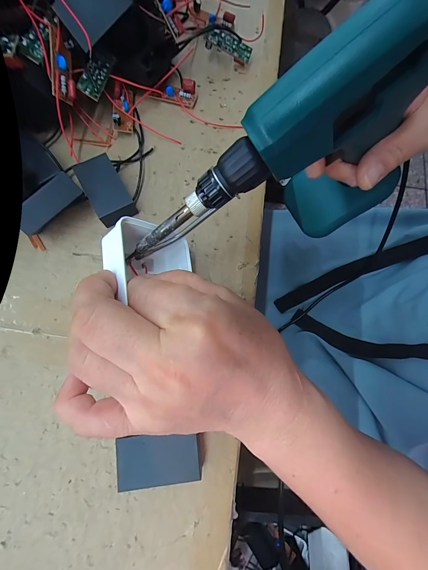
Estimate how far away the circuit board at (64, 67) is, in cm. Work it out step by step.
Edge pixels: (57, 19), (68, 104)
Actual span ≈ 6.3 cm
Span in pixels = sqrt((68 - 57)^2 + (104 - 19)^2) = 86 px
Focal length ≈ 260 px
Depth = focal length * actual span / span in pixels = 260 * 6.3 / 86 = 19.0 cm
